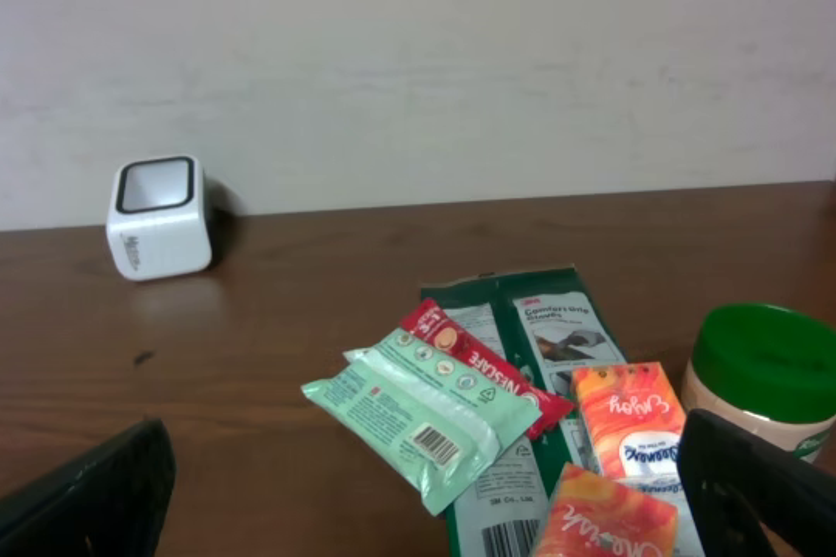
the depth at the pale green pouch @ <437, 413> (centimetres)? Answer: 29.1 cm
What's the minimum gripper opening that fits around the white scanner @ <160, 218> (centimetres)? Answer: 9.1 cm
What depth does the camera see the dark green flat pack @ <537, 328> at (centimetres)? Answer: 37.2 cm
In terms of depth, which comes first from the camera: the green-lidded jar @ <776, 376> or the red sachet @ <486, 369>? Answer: the green-lidded jar
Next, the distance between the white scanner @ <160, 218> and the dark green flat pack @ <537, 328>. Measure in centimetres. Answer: 35.8 cm
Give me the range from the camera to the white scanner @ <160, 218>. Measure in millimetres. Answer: 471 mm
